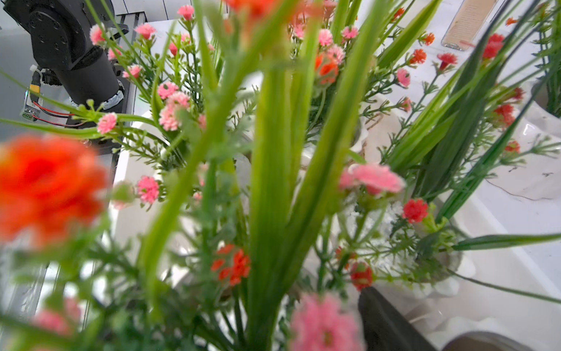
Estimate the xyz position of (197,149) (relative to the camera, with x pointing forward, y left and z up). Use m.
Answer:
(0.040, 0.015, 0.004)

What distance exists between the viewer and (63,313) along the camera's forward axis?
0.111 feet

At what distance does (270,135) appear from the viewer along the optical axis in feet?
0.13

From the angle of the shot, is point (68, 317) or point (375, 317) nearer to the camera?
point (68, 317)

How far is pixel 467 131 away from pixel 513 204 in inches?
8.97

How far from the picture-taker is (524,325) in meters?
0.21

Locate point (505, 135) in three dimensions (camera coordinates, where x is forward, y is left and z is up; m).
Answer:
(0.137, -0.112, 0.019)

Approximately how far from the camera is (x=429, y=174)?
0.13 m

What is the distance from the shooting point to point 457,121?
11.8 centimetres

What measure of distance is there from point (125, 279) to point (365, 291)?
0.09 meters

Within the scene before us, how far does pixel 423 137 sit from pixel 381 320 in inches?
3.37

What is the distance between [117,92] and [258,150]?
0.34 metres

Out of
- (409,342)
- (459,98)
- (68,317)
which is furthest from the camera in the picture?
(459,98)

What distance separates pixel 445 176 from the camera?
13.2 centimetres

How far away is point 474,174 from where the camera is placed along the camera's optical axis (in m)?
0.13

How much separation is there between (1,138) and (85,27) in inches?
7.65

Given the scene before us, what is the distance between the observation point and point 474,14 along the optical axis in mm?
424

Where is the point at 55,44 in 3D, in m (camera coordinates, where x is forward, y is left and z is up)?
(0.217, 0.233, 0.126)

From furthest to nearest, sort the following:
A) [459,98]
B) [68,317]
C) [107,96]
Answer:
[107,96]
[459,98]
[68,317]

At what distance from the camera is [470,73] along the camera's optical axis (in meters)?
0.12

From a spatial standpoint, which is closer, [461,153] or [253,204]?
[253,204]
